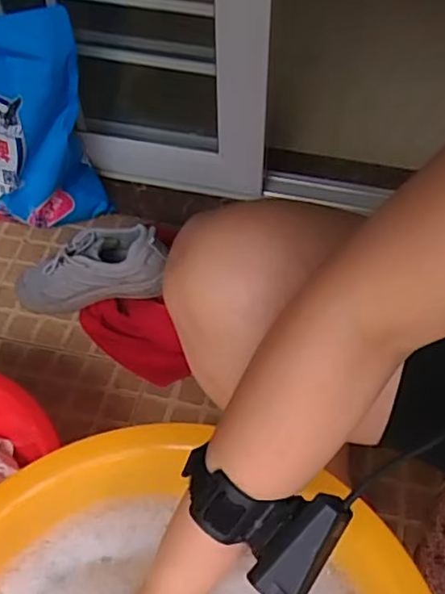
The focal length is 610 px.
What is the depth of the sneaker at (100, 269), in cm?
96.2
